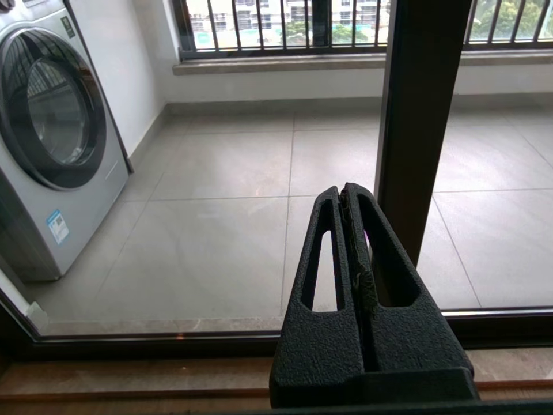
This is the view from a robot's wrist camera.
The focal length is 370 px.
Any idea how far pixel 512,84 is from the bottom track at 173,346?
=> 226.4 cm
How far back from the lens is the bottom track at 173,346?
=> 99.5 cm
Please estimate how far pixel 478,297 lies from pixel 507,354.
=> 23.8 cm
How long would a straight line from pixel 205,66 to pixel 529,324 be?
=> 197.4 cm
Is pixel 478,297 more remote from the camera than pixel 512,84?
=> no
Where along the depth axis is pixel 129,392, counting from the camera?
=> 95.7 cm
